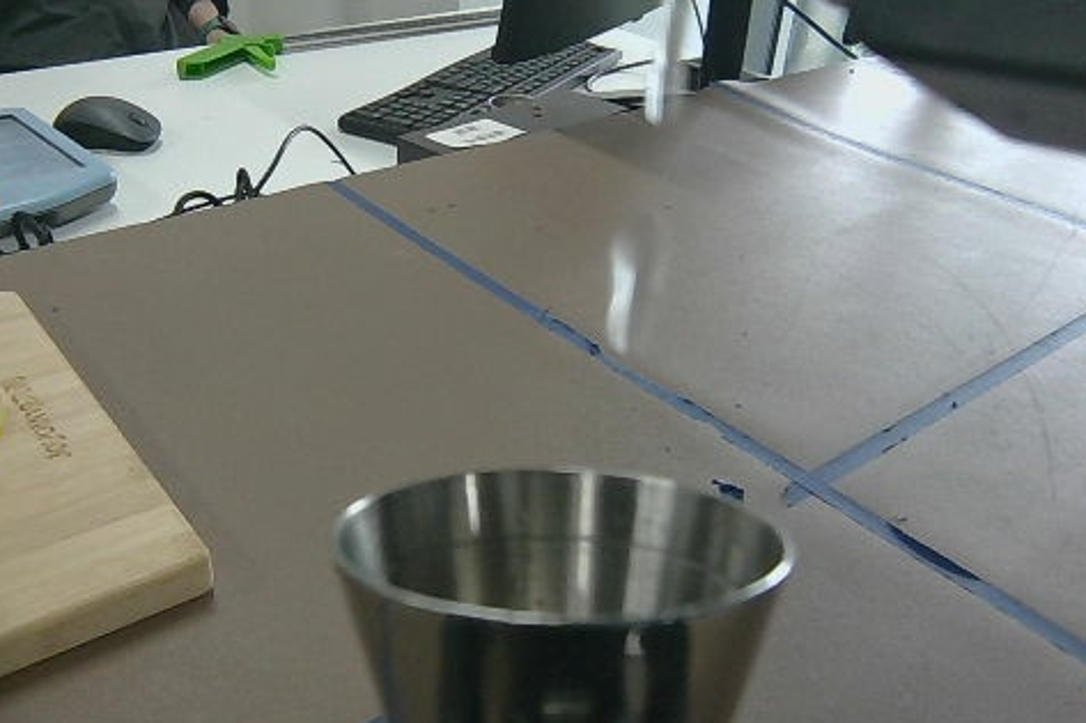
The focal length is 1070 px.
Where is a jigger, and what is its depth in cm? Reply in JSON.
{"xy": [561, 664], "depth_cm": 10.0}
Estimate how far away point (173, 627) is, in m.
0.372
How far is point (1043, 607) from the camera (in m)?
0.403
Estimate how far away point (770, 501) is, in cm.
45.0
